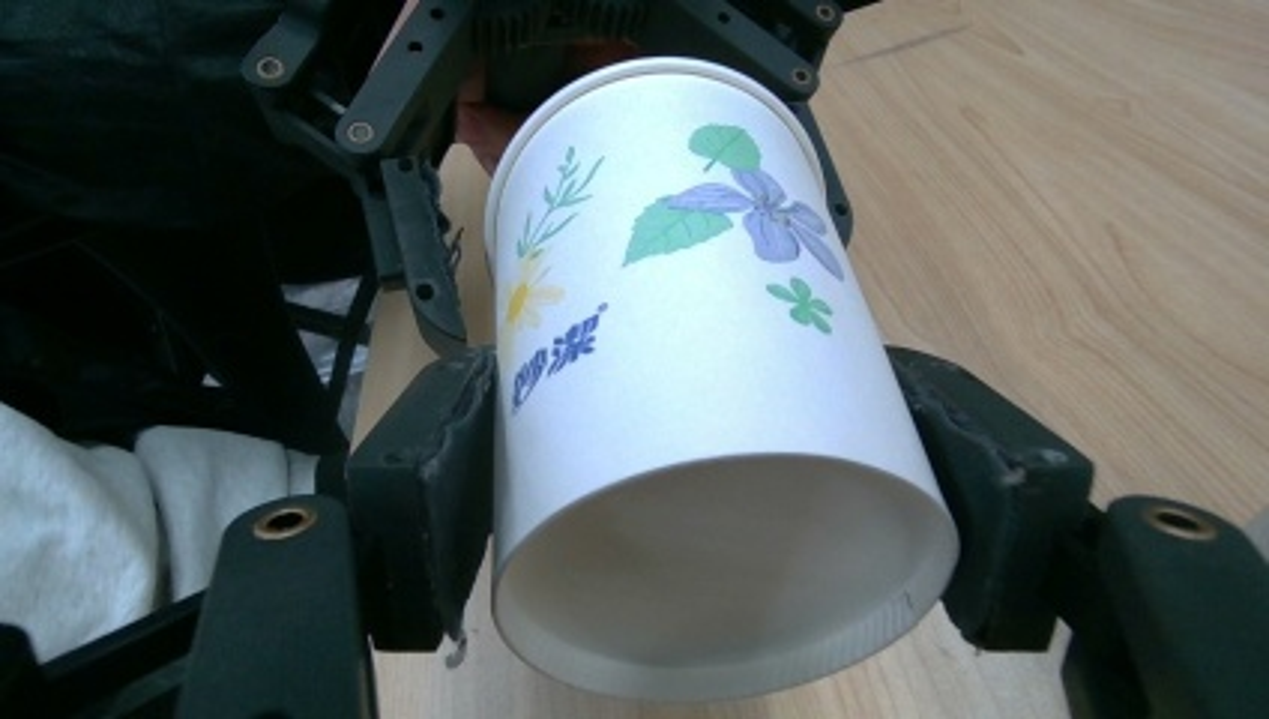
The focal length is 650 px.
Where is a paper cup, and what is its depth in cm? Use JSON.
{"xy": [725, 531], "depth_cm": 7.3}
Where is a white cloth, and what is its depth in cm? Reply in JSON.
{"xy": [118, 516], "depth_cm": 25.8}
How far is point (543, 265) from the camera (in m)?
0.091
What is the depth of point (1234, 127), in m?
0.295
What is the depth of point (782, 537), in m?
0.074
